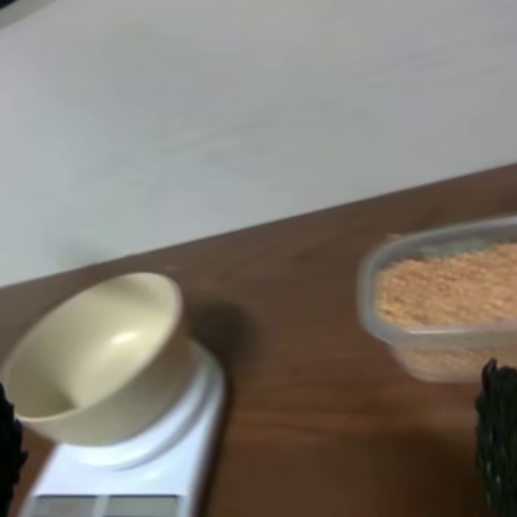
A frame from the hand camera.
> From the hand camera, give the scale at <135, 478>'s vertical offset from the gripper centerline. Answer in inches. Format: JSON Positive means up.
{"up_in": -9.2}
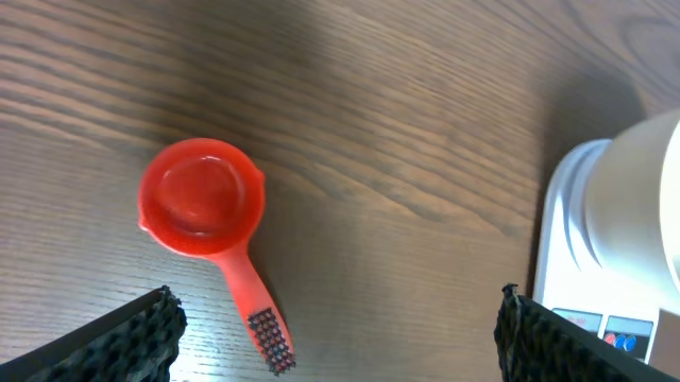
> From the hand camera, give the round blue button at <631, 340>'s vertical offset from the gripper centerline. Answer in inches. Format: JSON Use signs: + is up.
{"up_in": -7.7}
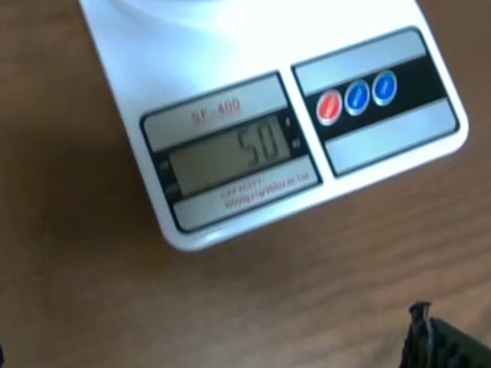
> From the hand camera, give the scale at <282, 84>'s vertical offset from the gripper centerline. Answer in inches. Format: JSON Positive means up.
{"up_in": 0.4}
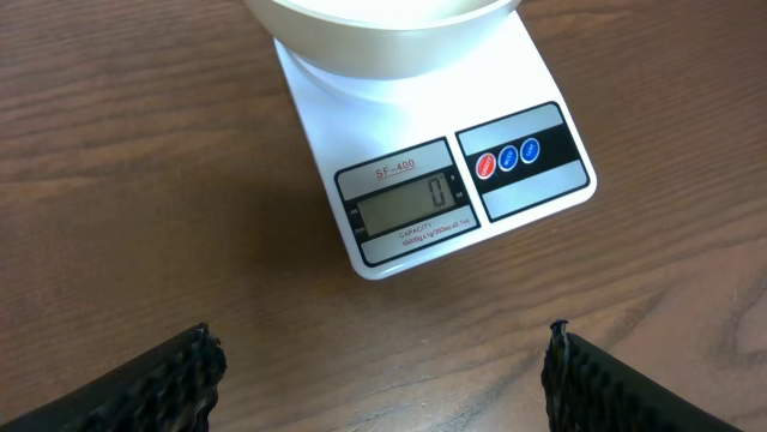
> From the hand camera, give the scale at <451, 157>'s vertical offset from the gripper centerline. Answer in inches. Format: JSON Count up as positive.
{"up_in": 0.2}
